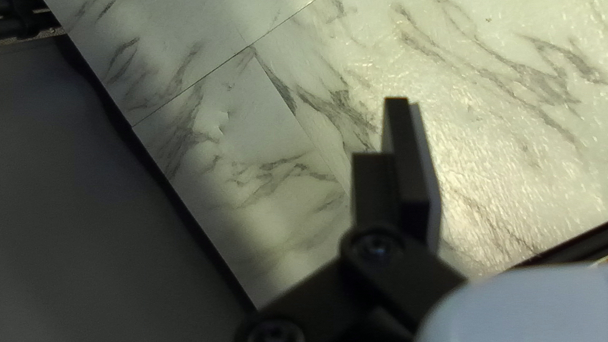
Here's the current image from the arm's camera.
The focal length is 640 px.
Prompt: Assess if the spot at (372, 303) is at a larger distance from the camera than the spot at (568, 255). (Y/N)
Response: N

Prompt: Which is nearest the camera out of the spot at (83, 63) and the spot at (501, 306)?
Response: The spot at (501, 306)

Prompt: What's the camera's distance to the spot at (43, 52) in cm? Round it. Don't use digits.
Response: Sixty-four centimetres

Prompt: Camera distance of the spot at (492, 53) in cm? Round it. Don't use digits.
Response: Fifty-five centimetres

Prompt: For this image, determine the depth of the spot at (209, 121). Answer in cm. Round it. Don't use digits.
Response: Sixty-four centimetres

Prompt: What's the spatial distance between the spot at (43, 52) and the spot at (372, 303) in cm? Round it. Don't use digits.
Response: Sixty-two centimetres

